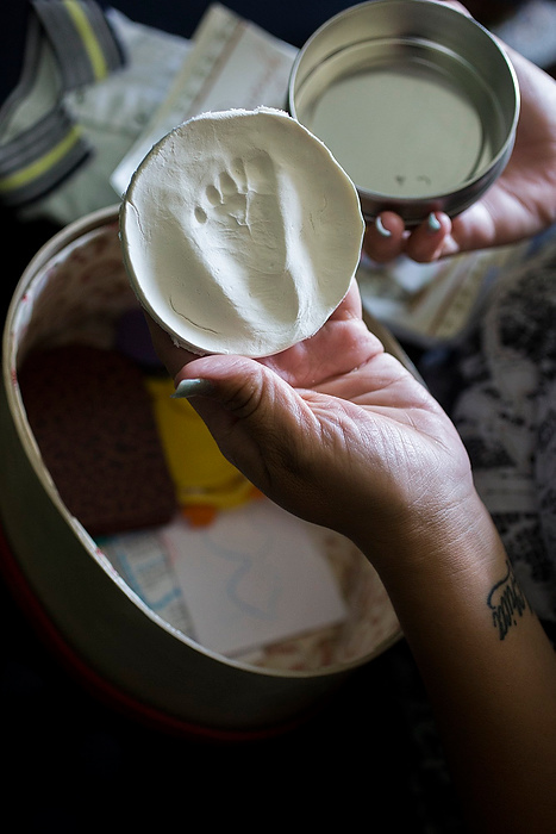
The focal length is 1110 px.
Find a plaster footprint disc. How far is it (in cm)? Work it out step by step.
Location: (239, 234)
Opposite edges: (235, 353), (247, 112)
Apparent span = √((247 - 235)² + (353 - 112)²) = 241 px
Actual span ≈ 9.6 cm
Depth = focal length · actual span / apparent span = 1110 · 9.6 / 241 = 44.2 cm
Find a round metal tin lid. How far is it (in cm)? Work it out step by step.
Location: (403, 119)
Opposite edges: (303, 88), (498, 148)
Apparent span = √((498 - 303)² + (148 - 88)²) = 204 px
Actual span ≈ 9.6 cm
Depth = focal length · actual span / apparent span = 1110 · 9.6 / 204 = 52.2 cm
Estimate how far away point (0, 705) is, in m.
0.593
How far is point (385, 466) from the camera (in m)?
0.444
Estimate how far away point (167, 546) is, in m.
0.636
